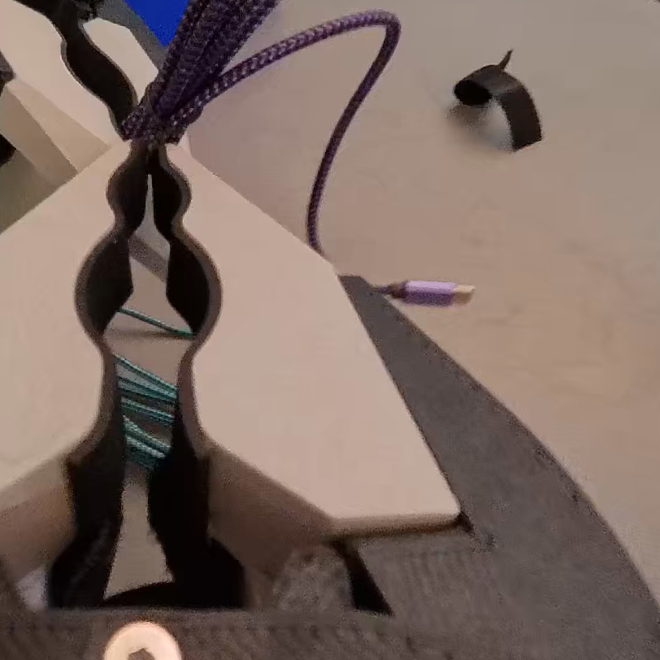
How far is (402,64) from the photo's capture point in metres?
0.438

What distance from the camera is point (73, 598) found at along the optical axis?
226 mm

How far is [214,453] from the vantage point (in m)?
0.073

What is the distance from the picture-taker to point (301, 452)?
75 mm

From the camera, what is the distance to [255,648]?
0.183ft

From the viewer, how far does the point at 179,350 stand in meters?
0.293

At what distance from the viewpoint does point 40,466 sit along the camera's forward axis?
6.6cm

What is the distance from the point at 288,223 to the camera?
1.131 ft

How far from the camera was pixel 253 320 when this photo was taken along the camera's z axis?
0.292 feet
